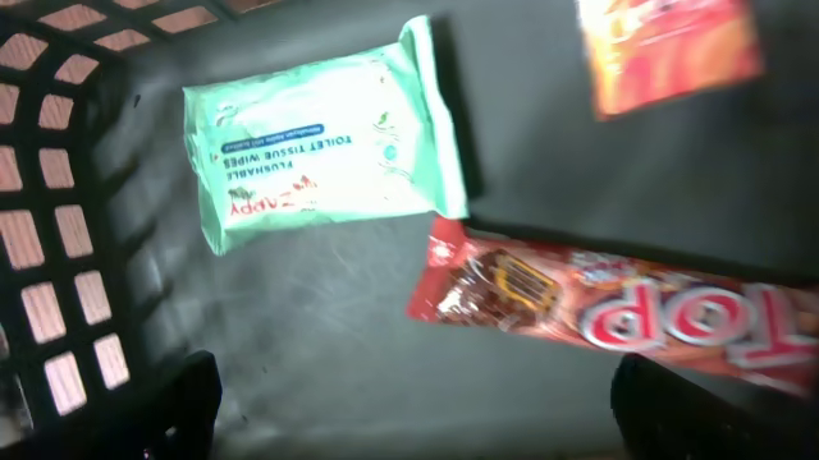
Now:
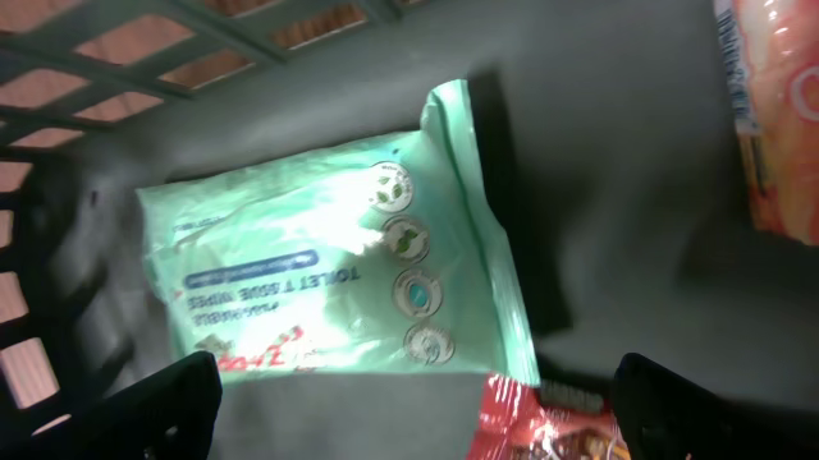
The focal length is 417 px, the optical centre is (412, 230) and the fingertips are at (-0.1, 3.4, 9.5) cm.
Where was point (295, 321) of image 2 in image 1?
[303, 173]
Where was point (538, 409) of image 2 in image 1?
[466, 240]
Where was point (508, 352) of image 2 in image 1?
[447, 196]
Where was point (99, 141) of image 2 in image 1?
[154, 50]
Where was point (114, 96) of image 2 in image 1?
[190, 7]
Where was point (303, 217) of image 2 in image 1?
[315, 100]
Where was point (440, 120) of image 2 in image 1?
[410, 41]
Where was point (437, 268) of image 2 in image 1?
[404, 135]
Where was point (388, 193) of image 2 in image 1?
[375, 82]
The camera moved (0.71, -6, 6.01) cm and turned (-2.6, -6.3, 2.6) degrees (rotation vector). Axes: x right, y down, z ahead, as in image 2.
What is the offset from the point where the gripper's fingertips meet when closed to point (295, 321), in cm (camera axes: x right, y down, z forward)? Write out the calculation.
Same point in image 1: (303, 173)
Lens distortion: small
With the camera's turn undone = (303, 173) rotated by (2.6, 6.3, -2.6) degrees = (347, 159)
Parallax in y = 159 - 321 = -162 px
Pixels from centre = 159 - 230 = -71 px
Depth = (focal length * move down - pixels from centre * move ahead) / parallax = (417 * (-6) - (-71) * 6.01) / (-162) = (-2502 - (-426.71)) / (-162) = -2075.29 / (-162) = 12.8 cm
Right of the camera = (x - centre x) * depth / focal length = (295 - 412) * 12.8 / 417 = -3.6 cm
Down from the camera = (y - centre y) * depth / focal length = (321 - 230) * 12.8 / 417 = 2.8 cm
Offset = (right, down, depth) - fingertips = (-3.6, 2.8, 12.8) - (-0.1, 3.4, 9.5) = (-3.5, -0.6, 3.3) cm
Between the fingers? no
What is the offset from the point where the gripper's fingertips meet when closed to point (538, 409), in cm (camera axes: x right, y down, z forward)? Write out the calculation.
Same point in image 1: (466, 240)
Lens distortion: small
With the camera's turn undone = (466, 240) rotated by (2.6, 6.3, -2.6) degrees = (513, 218)
Parallax in y = 218 - 409 = -191 px
Pixels from centre = 218 - 230 = -12 px
Depth = (focal length * move down - pixels from centre * move ahead) / parallax = (417 * (-6) - (-12) * 6.01) / (-191) = (-2502 - (-72.12)) / (-191) = -2429.88 / (-191) = 12.7 cm
Right of the camera = (x - centre x) * depth / focal length = (538 - 412) * 12.7 / 417 = 3.8 cm
Down from the camera = (y - centre y) * depth / focal length = (409 - 230) * 12.7 / 417 = 5.5 cm
Offset = (right, down, depth) - fingertips = (3.8, 5.5, 12.7) - (-0.1, 3.4, 9.5) = (3.9, 2.1, 3.2) cm
Between the fingers? no
